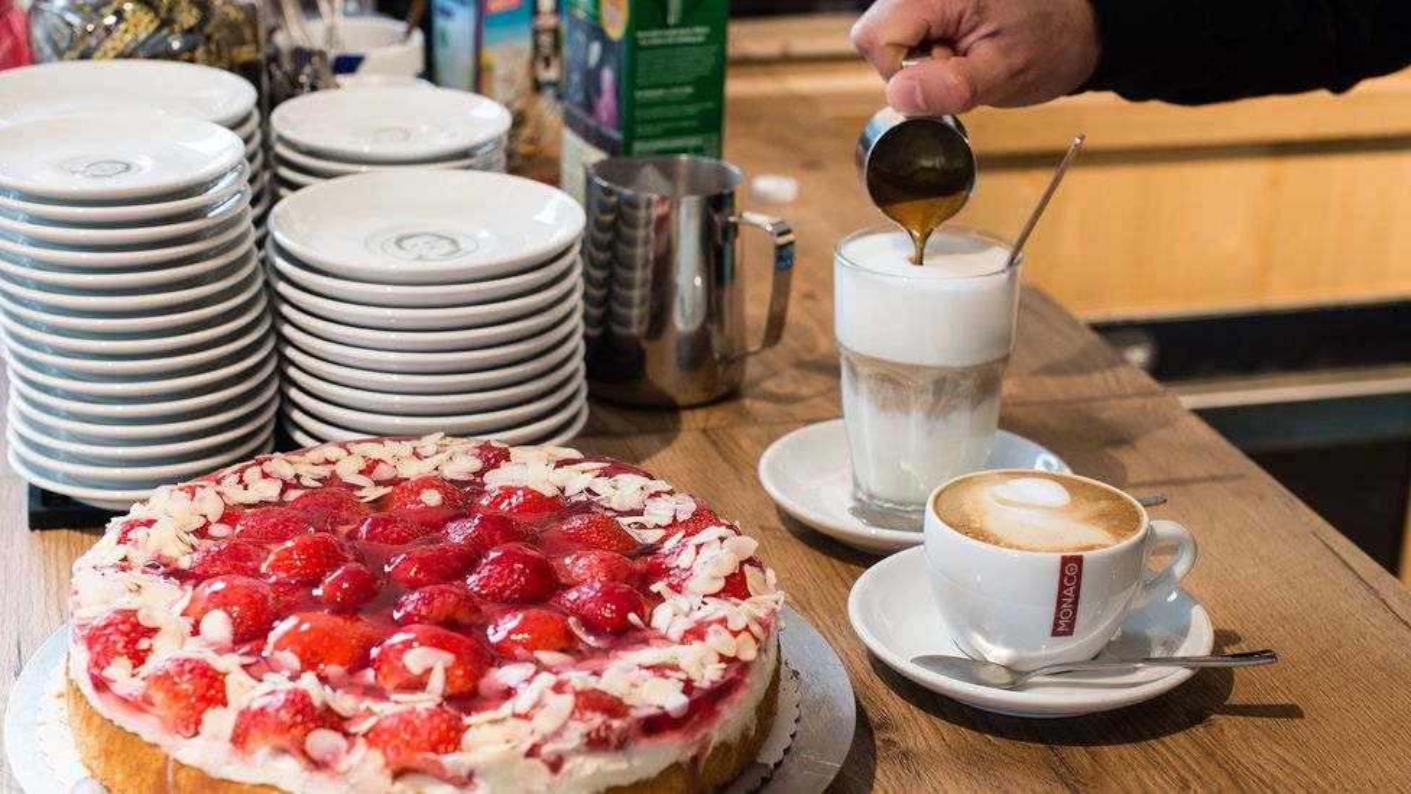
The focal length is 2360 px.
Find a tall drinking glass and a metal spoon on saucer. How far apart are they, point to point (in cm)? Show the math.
Tall drinking glass: pixel (920, 360), depth ≈ 106.4 cm
Metal spoon on saucer: pixel (1018, 679), depth ≈ 93.9 cm
Gap across the image ≈ 13.2 cm
Depth gap = 106.4 − 93.9 = 12.5 cm
Distance = √(gap across the image² + depth gap²) = √(13.2² + 12.5²) = 18.2 cm
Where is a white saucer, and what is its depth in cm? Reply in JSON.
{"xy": [917, 632], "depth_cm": 98.4}
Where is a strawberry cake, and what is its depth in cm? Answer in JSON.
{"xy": [425, 626], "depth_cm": 86.3}
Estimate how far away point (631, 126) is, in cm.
137.4
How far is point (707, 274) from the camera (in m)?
1.20
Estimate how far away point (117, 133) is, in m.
1.11
